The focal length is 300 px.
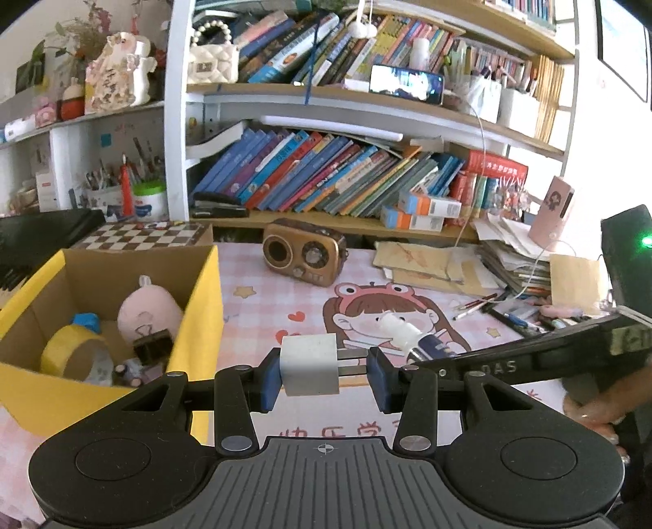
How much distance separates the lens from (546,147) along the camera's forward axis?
1.859 ft

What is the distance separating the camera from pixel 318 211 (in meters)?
0.712

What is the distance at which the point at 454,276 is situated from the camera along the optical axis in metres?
0.564

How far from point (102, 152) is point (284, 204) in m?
0.665

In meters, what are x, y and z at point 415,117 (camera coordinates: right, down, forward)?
(0.210, -0.389, 0.628)

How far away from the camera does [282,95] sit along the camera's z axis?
0.536m

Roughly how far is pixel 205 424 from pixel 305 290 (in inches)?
11.05

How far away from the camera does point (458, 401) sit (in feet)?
0.289

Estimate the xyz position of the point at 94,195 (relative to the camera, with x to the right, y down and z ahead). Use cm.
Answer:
(-64.6, -23.9, 63.6)

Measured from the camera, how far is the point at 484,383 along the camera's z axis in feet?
0.281

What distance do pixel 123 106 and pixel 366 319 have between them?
61.5cm

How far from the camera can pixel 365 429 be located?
0.279 meters

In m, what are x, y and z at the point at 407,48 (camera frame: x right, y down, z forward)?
(0.175, -0.511, 0.506)

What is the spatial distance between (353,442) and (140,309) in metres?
0.305

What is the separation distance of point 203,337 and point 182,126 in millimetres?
450

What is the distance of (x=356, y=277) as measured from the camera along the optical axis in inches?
21.35

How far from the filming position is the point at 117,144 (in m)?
0.712

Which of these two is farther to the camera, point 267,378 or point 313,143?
point 313,143

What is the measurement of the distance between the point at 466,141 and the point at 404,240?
0.379 m

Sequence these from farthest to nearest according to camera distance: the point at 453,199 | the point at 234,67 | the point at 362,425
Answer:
the point at 453,199, the point at 234,67, the point at 362,425

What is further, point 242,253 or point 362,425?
point 242,253

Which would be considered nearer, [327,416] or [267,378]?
[267,378]

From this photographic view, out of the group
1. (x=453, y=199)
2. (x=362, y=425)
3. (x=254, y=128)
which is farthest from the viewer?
(x=453, y=199)
